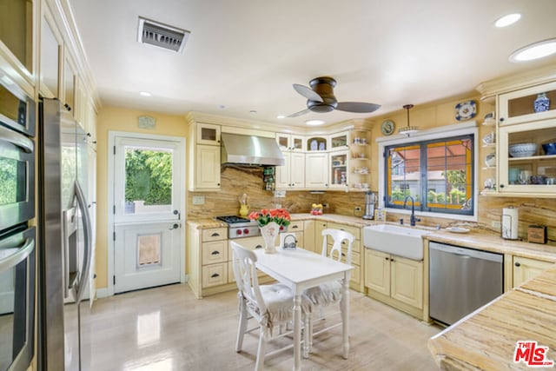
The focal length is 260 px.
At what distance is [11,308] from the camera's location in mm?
870

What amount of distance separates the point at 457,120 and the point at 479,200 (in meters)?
0.98

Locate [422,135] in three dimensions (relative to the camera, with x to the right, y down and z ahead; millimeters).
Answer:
(1924, -659, 3480)

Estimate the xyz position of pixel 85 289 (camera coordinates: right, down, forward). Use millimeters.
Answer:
(-1116, 604, 1517)

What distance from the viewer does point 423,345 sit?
2.45 metres

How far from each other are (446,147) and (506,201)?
2.99ft

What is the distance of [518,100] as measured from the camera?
8.03 ft

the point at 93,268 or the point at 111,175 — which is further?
the point at 111,175

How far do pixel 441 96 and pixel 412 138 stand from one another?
0.69 meters

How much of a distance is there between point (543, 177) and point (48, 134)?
11.8 feet

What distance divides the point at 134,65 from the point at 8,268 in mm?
1999

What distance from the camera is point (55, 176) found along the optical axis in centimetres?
115

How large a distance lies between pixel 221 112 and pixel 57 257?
2917 millimetres

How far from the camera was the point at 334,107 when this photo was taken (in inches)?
100

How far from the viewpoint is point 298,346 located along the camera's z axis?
1.95 metres

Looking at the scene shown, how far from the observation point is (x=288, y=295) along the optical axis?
2178 mm

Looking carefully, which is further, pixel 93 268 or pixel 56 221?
pixel 93 268

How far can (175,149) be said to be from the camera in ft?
12.9

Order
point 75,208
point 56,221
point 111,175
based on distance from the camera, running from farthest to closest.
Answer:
1. point 111,175
2. point 75,208
3. point 56,221

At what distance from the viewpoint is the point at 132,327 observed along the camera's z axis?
2.74 m

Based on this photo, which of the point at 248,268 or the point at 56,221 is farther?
the point at 248,268

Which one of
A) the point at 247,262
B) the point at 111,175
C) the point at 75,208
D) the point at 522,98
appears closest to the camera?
the point at 75,208

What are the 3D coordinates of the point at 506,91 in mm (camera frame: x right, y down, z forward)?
(2172, -890, 2482)
